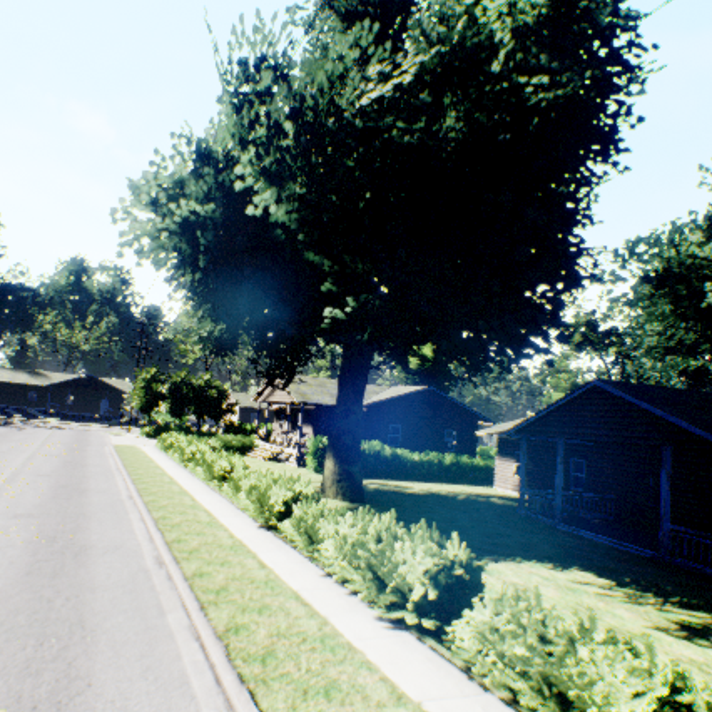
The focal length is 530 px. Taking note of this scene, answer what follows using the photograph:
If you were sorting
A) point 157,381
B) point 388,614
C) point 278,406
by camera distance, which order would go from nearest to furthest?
point 388,614, point 157,381, point 278,406

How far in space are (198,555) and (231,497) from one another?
7499mm

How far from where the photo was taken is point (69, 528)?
12723 mm

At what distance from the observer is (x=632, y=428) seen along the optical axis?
63.8ft

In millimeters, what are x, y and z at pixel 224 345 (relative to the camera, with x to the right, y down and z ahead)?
(-6748, -515, 26537)

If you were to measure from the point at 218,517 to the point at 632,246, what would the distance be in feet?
105

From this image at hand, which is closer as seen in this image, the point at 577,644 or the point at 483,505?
the point at 577,644

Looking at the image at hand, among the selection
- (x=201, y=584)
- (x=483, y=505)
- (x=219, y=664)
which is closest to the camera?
(x=219, y=664)

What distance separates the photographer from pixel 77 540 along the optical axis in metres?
11.8

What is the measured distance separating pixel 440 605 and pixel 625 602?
588 centimetres

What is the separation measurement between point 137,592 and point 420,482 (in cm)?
2774

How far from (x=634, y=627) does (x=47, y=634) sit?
1033 centimetres

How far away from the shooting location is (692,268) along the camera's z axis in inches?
1244

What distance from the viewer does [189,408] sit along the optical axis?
175 ft

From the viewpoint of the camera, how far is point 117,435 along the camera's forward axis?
48.3m

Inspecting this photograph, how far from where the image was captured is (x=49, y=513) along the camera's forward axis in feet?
46.1

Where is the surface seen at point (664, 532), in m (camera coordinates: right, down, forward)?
(9.53, 5.56, 17.77)

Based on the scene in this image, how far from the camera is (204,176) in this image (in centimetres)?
2117

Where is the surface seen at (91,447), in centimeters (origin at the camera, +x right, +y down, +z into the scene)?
(-1817, 626, 3477)

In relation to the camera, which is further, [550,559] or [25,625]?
[550,559]

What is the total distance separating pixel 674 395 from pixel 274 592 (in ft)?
55.7

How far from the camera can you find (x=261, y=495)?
52.0 feet

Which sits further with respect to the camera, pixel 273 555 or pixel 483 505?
pixel 483 505
